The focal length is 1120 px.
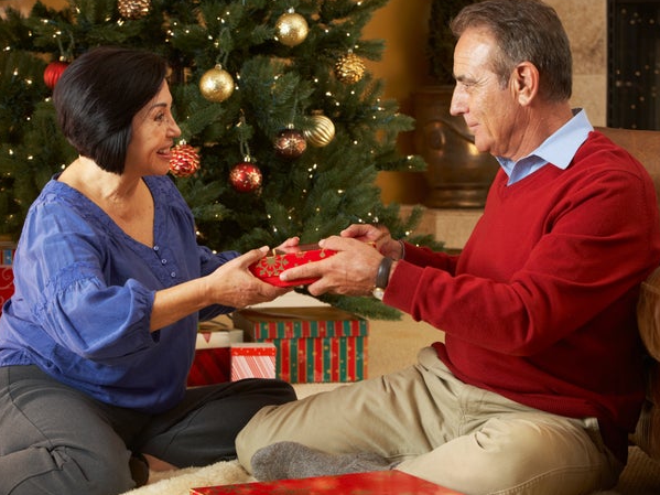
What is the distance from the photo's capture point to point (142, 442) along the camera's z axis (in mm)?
2135

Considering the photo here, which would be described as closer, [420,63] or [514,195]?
[514,195]

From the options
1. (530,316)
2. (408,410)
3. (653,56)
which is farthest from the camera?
(653,56)

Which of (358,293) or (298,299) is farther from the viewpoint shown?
(298,299)

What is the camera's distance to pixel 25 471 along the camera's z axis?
1905 mm

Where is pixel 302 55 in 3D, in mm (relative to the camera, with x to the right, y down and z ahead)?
(-82, -571, 3339)

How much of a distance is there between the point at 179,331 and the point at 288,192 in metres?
1.25

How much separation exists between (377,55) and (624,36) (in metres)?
2.29

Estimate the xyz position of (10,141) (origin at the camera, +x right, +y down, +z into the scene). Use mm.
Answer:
(-926, -307, 3242)

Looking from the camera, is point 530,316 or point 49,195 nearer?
point 530,316

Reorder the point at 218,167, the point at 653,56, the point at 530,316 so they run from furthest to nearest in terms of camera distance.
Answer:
the point at 653,56 > the point at 218,167 > the point at 530,316

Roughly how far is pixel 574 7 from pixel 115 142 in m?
3.71

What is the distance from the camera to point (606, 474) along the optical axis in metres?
1.83

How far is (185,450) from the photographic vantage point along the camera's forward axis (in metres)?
2.14

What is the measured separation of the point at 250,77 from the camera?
319 centimetres

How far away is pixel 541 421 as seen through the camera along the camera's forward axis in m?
1.76

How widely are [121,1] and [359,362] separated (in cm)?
122

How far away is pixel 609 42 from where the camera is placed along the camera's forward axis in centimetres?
535

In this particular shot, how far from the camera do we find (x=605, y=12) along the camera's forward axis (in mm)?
5234

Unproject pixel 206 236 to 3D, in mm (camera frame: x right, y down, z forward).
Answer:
(-362, -32, 3282)

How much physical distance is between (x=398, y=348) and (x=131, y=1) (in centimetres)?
139

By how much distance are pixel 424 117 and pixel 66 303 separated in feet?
12.0

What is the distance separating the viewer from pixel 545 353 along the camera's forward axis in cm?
178
